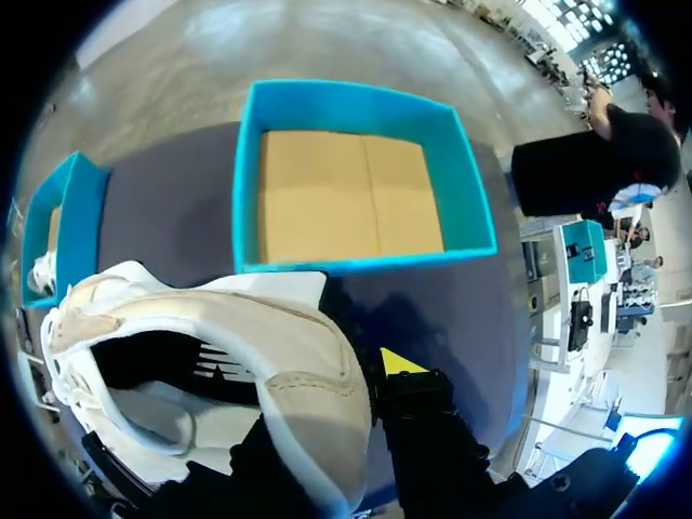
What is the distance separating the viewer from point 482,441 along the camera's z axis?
17.75 inches

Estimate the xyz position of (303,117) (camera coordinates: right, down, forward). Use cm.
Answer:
(-10.7, -27.4, 34.5)

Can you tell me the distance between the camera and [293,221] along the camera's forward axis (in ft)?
1.202

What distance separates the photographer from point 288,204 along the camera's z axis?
0.366m

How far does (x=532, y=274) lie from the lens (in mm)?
964

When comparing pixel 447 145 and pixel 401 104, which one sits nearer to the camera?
pixel 401 104

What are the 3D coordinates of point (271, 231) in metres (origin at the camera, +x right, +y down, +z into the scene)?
(-0.148, -0.056, 0.354)

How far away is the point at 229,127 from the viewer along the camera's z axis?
1.144 feet

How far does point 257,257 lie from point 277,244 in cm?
5.0

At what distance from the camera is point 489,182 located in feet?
1.768

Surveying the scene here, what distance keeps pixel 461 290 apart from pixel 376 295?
0.651 feet

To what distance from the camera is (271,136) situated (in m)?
0.365

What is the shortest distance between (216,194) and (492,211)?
25.15 inches

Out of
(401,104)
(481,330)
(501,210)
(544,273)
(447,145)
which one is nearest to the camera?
(401,104)

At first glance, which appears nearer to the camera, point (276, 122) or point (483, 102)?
point (276, 122)

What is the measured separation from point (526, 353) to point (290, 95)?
863 mm

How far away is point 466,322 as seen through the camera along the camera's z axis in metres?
0.458

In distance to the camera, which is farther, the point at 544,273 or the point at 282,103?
the point at 544,273

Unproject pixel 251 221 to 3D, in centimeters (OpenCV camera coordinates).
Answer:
(-15.1, -6.2, 28.3)

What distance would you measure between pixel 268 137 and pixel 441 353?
1.823ft

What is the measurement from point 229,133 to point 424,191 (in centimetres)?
43.0

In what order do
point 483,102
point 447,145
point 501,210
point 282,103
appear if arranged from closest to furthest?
point 282,103 < point 447,145 < point 501,210 < point 483,102

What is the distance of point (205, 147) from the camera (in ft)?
1.085
